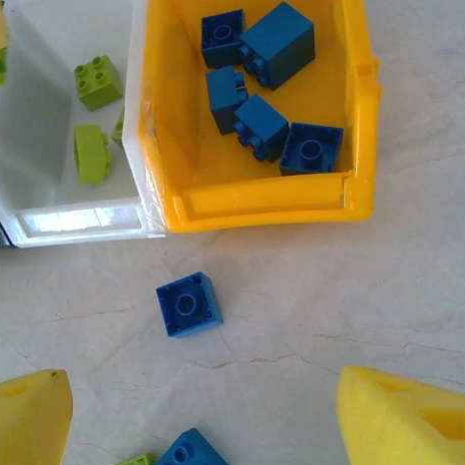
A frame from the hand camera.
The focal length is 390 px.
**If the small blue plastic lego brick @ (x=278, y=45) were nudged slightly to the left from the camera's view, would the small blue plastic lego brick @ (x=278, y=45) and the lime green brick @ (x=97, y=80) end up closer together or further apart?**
Closer together

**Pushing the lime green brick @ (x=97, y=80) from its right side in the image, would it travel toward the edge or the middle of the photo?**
The edge

